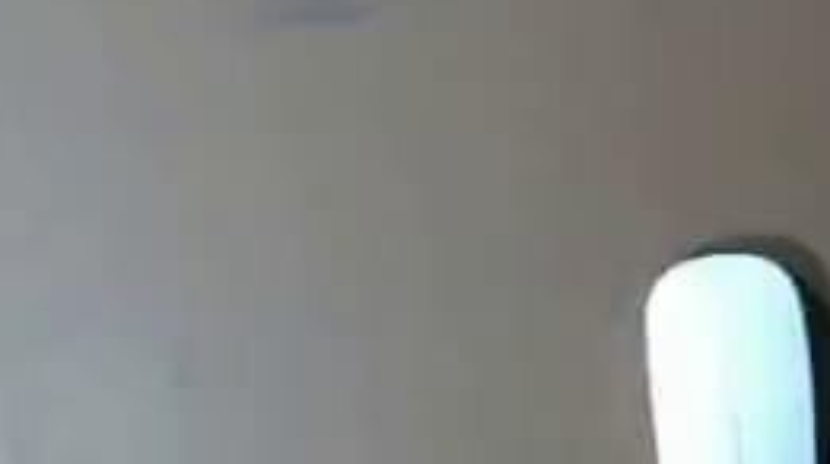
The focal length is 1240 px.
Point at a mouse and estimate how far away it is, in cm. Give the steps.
Location: (733, 392)
Endpoints: (649, 404), (814, 392)
Size in pixels = √((814 - 649)² + (404 - 392)²) = 165 px
Physical size ≈ 6.0 cm
Depth = focal length · physical size / size in pixels = 1240 · 6.0 / 165 = 45.1 cm
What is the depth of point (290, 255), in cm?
47.5
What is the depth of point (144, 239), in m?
0.478
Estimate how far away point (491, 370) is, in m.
0.478
